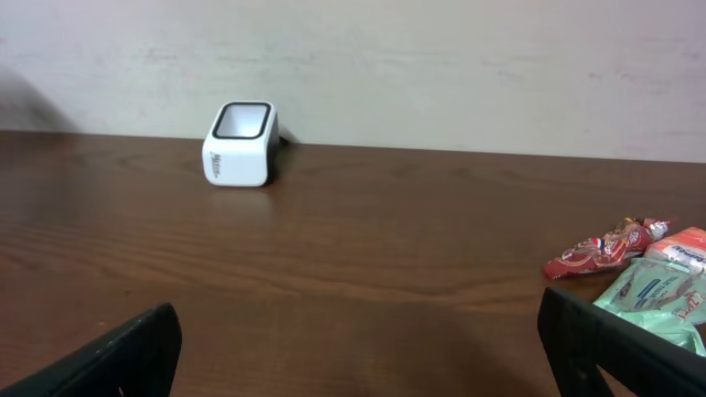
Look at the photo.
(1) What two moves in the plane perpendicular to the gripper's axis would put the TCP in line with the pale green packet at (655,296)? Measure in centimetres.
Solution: 24.2 centimetres right, 11.7 centimetres down
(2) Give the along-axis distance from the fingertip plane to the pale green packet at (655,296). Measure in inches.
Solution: 6.0 inches
